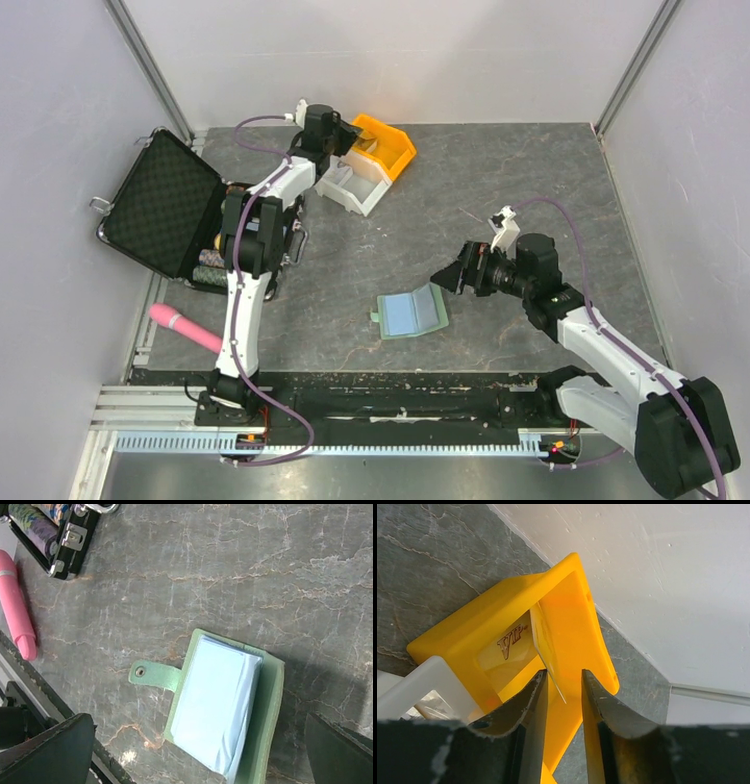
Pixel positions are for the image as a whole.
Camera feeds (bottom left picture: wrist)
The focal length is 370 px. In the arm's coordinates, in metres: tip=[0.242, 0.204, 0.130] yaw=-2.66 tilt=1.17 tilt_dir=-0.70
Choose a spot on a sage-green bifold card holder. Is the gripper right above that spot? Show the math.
Sage-green bifold card holder: pixel (271, 727)
Where the gripper would land: (277, 721)
Gap right in the picture ≈ -0.005 m
Gap up in the picture ≈ -0.003 m
Picture right, in the arm's axes = (cos(yaw), sin(yaw)) = (cos(-2.66), sin(-2.66)) = (-0.886, -0.463)
Picture up, in the arm's axes = (-sin(yaw), cos(yaw)) = (0.463, -0.886)
Move = gap right × picture right + gap up × picture up = -0.005 × (-0.886, -0.463) + (-0.003) × (0.463, -0.886) = (0.003, 0.005) m
New position = tip + move = (0.242, 0.204) + (0.003, 0.005) = (0.245, 0.209) m
Distance to move = √(0.003² + 0.005²) = 0.006 m
Lined up (within 0.02 m)? 0.006 < 0.02, so yes
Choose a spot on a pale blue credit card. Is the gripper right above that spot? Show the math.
Pale blue credit card: pixel (217, 697)
Where the gripper would land: (277, 721)
Gap right in the picture ≈ -0.082 m
Gap up in the picture ≈ 0.019 m
Picture right, in the arm's axes = (cos(yaw), sin(yaw)) = (cos(-2.66), sin(-2.66)) = (-0.886, -0.463)
Picture up, in the arm's axes = (-sin(yaw), cos(yaw)) = (0.463, -0.886)
Move = gap right × picture right + gap up × picture up = -0.082 × (-0.886, -0.463) + 0.019 × (0.463, -0.886) = (0.081, 0.021) m
New position = tip + move = (0.242, 0.204) + (0.081, 0.021) = (0.323, 0.225) m
Distance to move = √(0.081² + 0.021²) = 0.084 m
Lined up (within 0.02 m)? 0.084 ≥ 0.02, so no
